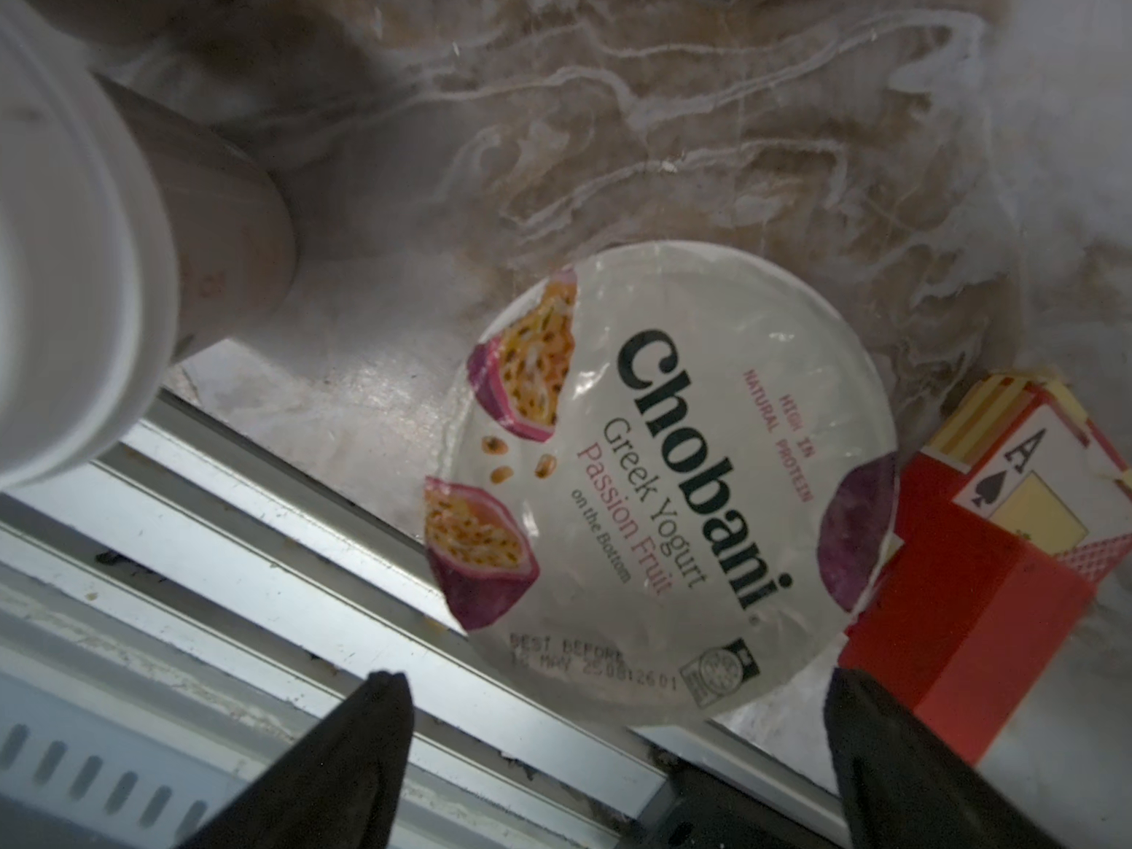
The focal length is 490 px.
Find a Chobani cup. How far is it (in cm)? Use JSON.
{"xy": [658, 492], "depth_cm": 10.2}
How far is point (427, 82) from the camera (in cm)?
12.7
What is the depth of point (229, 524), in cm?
14.7
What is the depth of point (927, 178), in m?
0.146
